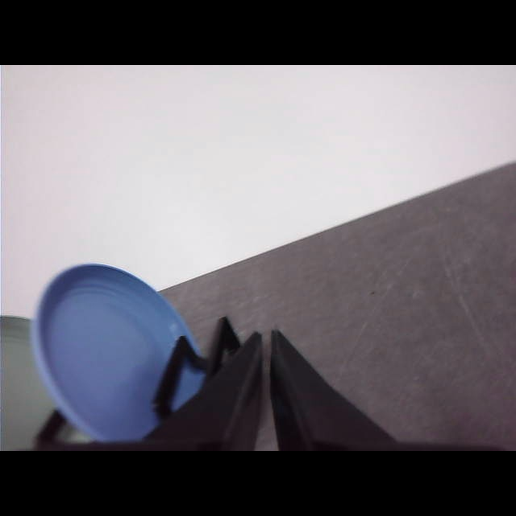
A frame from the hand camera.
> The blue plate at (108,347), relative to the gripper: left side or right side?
left
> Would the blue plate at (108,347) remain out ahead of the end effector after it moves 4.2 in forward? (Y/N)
Y
